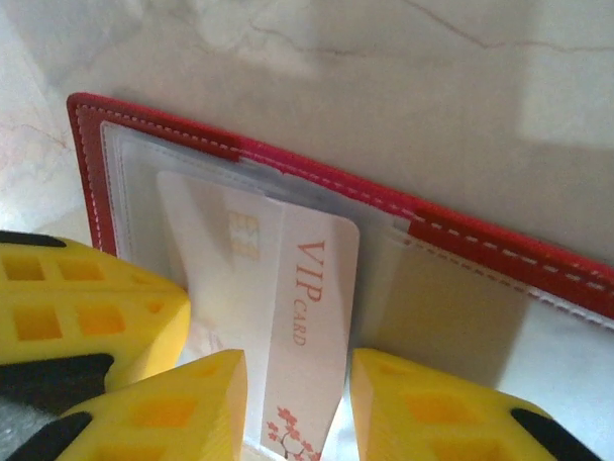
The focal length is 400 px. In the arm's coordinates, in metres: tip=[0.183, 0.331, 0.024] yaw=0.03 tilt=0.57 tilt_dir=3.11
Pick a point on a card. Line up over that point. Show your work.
Card: pixel (296, 310)
Spot straight below the gripper: (308, 356)
Gap right in the image ≈ -0.003 m
Gap up in the image ≈ 0.013 m
Image right, in the arm's axes = (cos(yaw), sin(yaw)) = (cos(0.03), sin(0.03)) = (1.000, 0.030)
Image up, in the arm's axes = (-sin(yaw), cos(yaw)) = (-0.030, 1.000)
Move = gap right × image right + gap up × image up = -0.003 × (1.000, 0.030) + 0.013 × (-0.030, 1.000) = (-0.003, 0.013) m
Goal = tip + move = (0.183, 0.331) + (-0.003, 0.013) = (0.180, 0.344) m
Length of the move = √((-0.003)² + 0.013²) = 0.013 m
Lined up before the move (within 0.02 m)? 0.013 < 0.02, so yes
